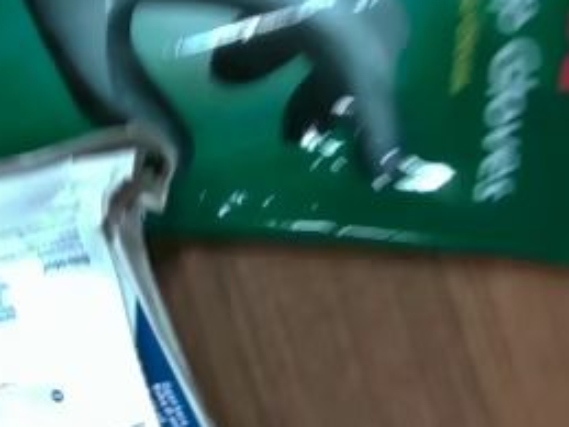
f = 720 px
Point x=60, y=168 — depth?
15.0cm
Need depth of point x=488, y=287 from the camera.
19.4cm
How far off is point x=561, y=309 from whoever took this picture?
19.6cm
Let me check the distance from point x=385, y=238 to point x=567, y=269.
5.5cm
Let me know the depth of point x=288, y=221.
17.4cm
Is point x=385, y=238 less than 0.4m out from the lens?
Yes
